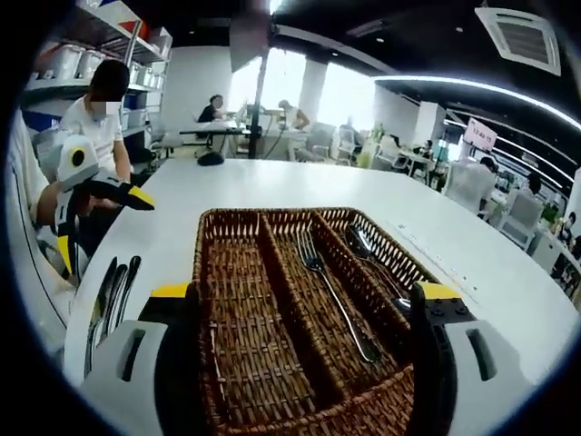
The fork @ (335,291) is how far from the camera?
Answer:
Around 20.9 cm.
44 cm: is the spot at (408,181) farther than that from the camera? Yes or no?
Answer:
yes
Guess how far the spot at (203,286) is from the lens.
Answer:
Around 15.5 cm.
